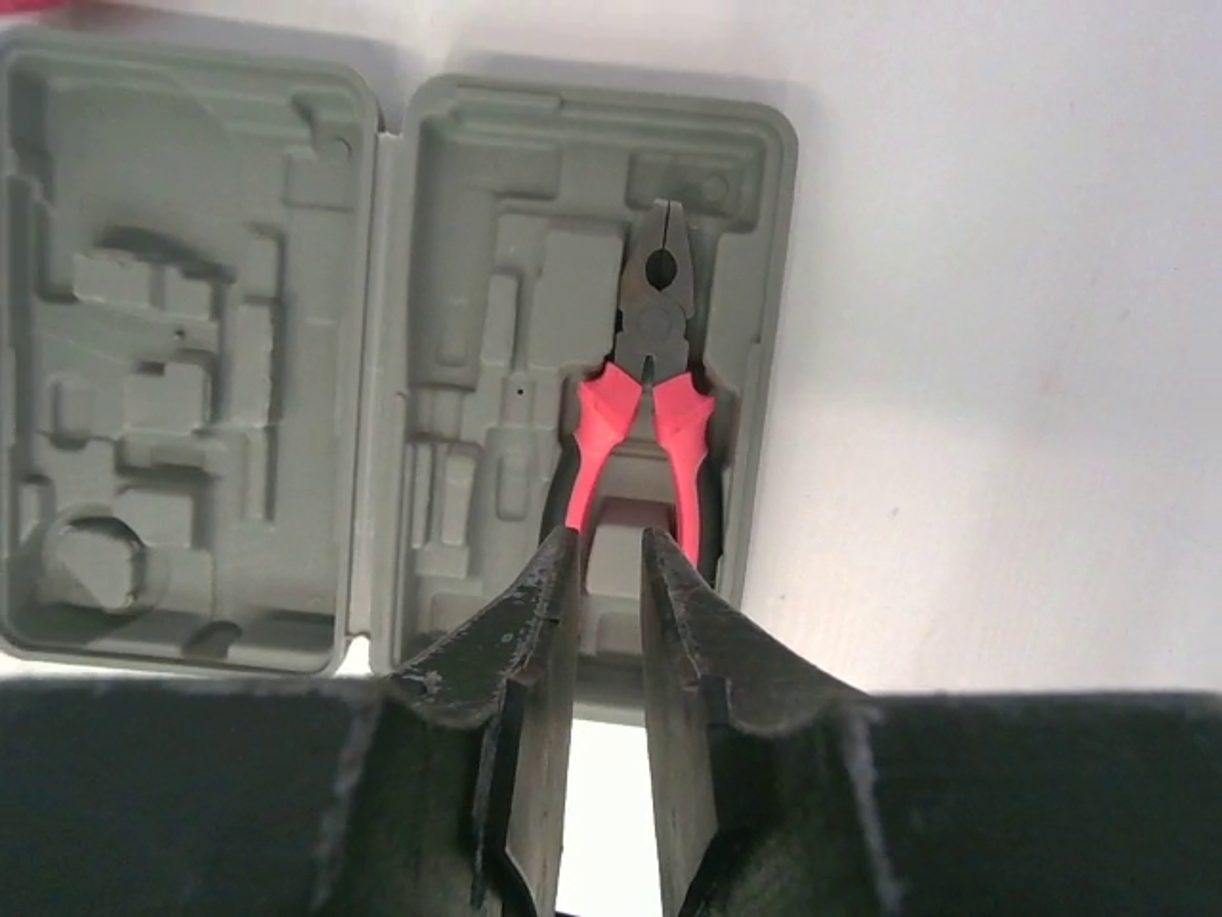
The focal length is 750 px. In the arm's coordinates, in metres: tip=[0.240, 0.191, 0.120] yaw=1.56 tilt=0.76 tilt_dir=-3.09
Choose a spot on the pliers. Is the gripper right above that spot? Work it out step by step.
Pliers: pixel (652, 354)
Going straight down, the gripper lands at: (625, 466)
Offset right in the image ≈ 0.009 m
Offset up in the image ≈ 0.037 m
Image right, in the arm's axes = (cos(yaw), sin(yaw)) = (cos(1.56), sin(1.56)) = (0.011, 1.000)
Image up, in the arm's axes = (-sin(yaw), cos(yaw)) = (-1.000, 0.011)
Move = offset right × image right + offset up × image up = 0.009 × (0.011, 1.000) + 0.037 × (-1.000, 0.011) = (-0.037, 0.009) m
Target = tip + move = (0.240, 0.191) + (-0.037, 0.009) = (0.203, 0.200) m
Distance to move = √((-0.037)² + 0.009²) = 0.038 m
Lined up (within 0.02 m)? 0.038 ≥ 0.02, so no
